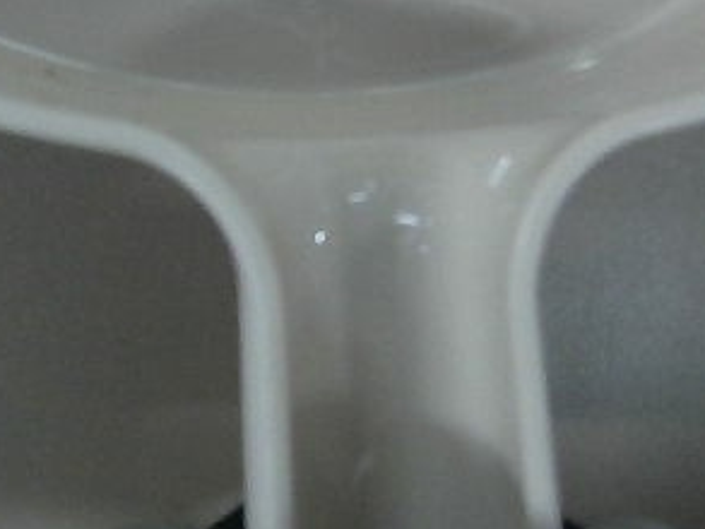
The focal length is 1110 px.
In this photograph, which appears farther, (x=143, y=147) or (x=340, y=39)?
(x=340, y=39)

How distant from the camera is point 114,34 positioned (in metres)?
0.18

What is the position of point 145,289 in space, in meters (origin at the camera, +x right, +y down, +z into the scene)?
(-0.035, 0.004, 0.189)

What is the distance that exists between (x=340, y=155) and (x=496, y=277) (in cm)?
2.3

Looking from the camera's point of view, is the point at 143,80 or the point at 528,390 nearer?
the point at 528,390

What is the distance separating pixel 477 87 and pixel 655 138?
3.9cm

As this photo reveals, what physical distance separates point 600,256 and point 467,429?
8.5 centimetres

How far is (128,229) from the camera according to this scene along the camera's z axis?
18.8 cm

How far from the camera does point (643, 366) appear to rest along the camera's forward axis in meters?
0.20

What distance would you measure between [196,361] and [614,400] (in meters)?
0.07

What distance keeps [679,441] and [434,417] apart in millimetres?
93

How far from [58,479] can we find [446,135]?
0.10 m

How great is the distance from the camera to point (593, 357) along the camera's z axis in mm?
198

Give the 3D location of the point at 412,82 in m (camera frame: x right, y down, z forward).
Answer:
(0.010, -0.030, 0.183)

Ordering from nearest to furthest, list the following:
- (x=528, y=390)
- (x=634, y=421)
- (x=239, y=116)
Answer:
(x=528, y=390), (x=239, y=116), (x=634, y=421)

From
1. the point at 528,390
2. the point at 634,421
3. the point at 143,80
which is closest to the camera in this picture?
the point at 528,390

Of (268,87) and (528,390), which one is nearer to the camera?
(528,390)

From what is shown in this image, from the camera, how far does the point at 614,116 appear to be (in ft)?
0.43

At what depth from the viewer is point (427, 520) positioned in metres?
0.12

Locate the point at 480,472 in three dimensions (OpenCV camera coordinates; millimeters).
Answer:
(13, 22, 120)

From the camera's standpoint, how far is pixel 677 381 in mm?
200

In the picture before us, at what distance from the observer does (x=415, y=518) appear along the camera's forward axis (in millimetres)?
119

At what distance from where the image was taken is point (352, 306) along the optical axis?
126 millimetres
